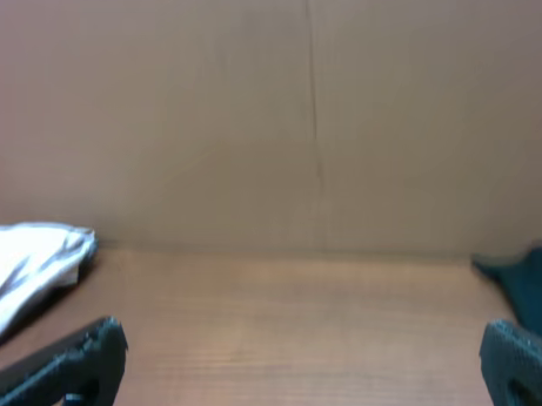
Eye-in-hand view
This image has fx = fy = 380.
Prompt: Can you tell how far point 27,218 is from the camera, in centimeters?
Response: 93.0 cm

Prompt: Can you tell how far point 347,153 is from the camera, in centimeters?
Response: 63.5 cm

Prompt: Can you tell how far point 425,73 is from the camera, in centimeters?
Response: 53.9 cm

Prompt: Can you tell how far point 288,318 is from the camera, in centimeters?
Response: 62.2 cm

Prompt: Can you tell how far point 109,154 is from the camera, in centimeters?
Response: 76.2 cm

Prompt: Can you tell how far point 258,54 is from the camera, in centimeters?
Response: 58.5 cm

